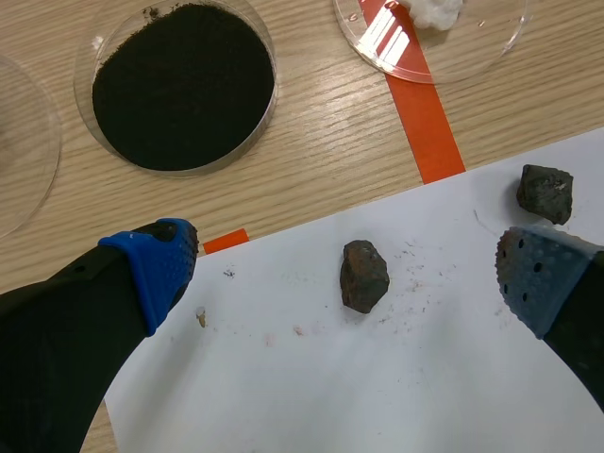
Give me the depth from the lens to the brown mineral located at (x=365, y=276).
13.9 centimetres
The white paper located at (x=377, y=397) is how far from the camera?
15.7 centimetres
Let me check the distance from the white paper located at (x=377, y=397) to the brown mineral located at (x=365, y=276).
5.7 centimetres
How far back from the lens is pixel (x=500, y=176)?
16.4 centimetres
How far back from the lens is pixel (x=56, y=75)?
16.8 centimetres
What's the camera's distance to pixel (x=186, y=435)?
15.6 centimetres
